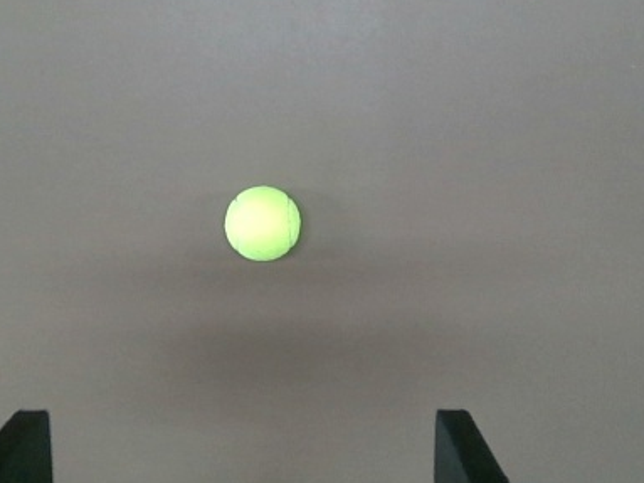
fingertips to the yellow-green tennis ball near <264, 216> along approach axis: 0.398 m
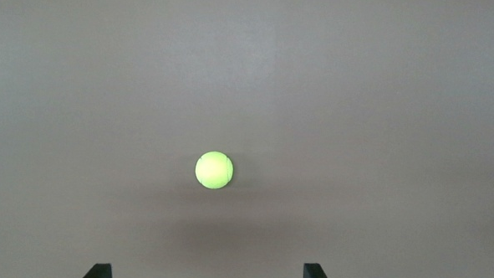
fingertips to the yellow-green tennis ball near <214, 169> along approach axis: 0.397 m
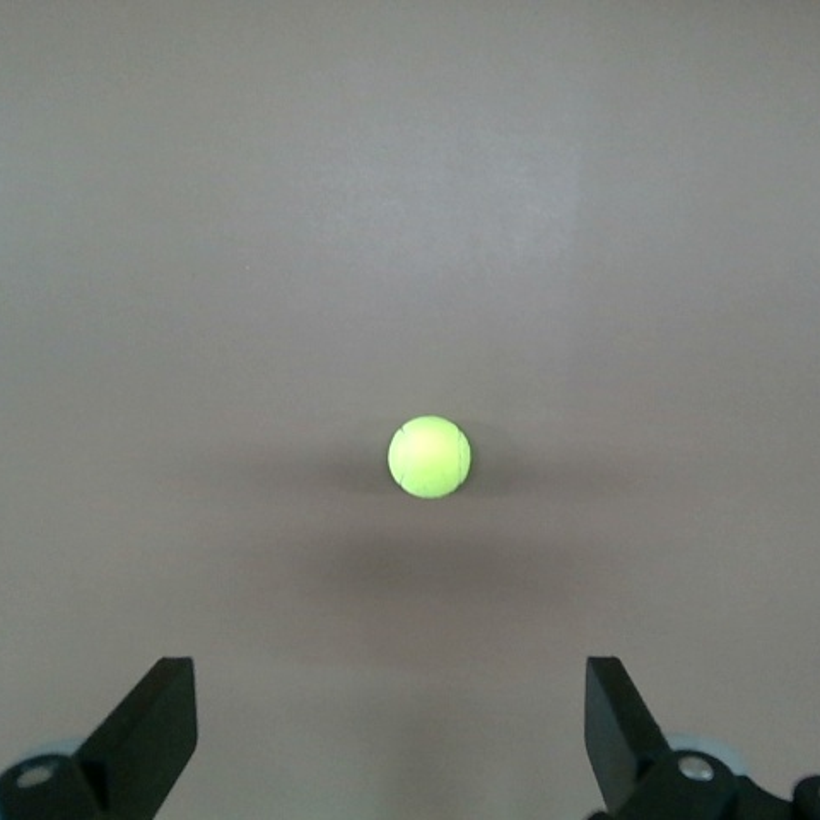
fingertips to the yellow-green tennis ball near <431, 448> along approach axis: 0.357 m
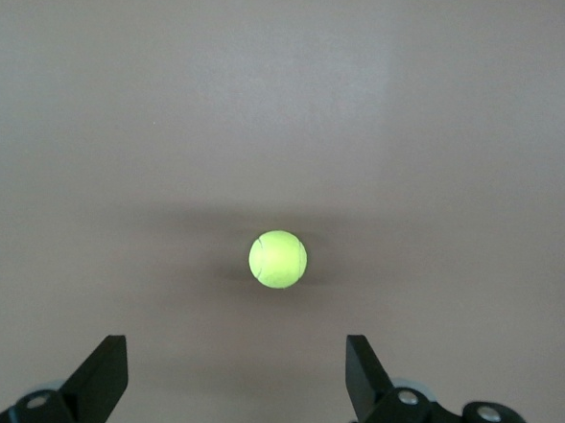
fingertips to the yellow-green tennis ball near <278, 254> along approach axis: 0.246 m
